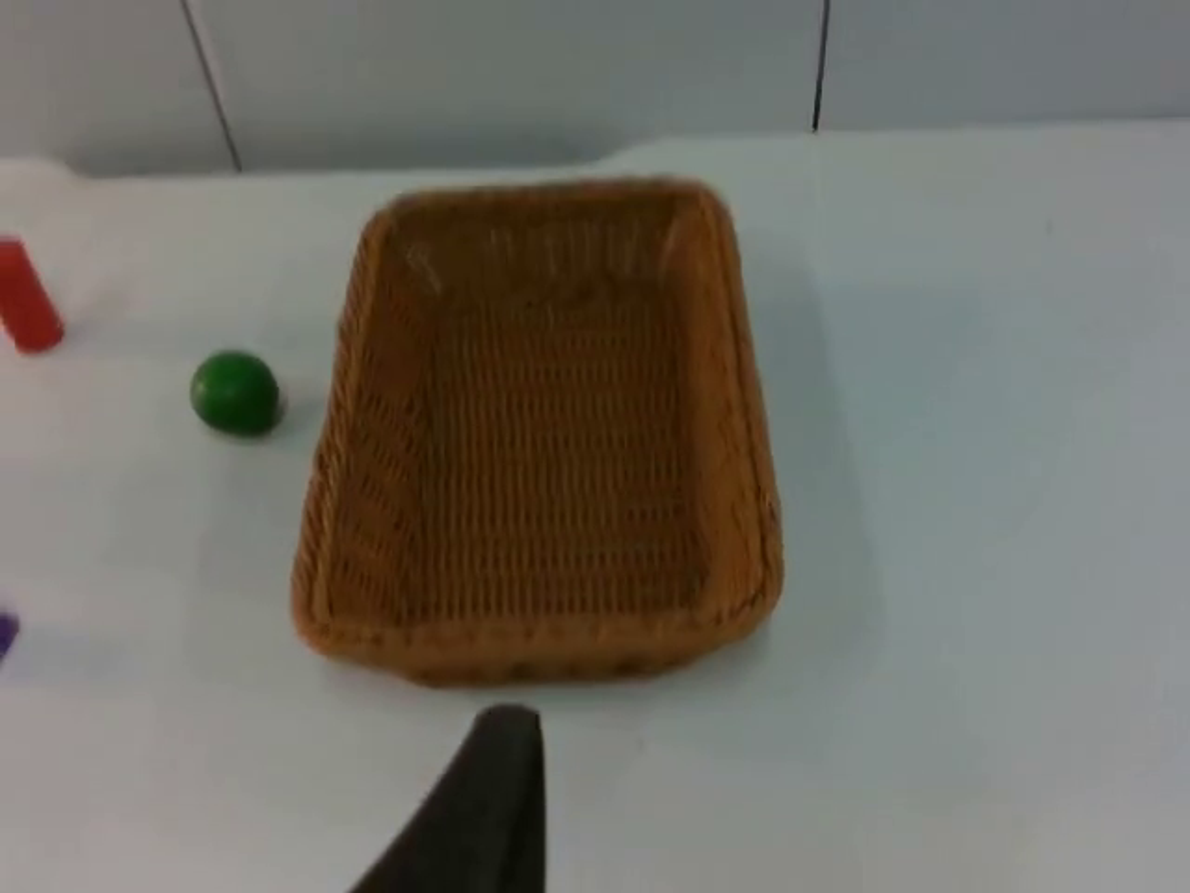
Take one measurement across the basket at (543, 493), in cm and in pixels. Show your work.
Actual span ~ 19.7 cm
Edge pixels: (320, 442), (764, 421)
Span in pixels = sqrt((764 - 320)**2 + (442 - 421)**2) = 444 px
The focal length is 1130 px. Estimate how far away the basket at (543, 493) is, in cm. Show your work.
Depth = focal length * actual span / span in pixels = 1130 * 19.7 / 444 = 50.1 cm
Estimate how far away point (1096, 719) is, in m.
0.457
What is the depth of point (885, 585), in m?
0.506
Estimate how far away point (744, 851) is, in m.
0.431
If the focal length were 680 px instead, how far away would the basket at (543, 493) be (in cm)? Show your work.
Depth = focal length * actual span / span in pixels = 680 * 19.7 / 444 = 30.2 cm
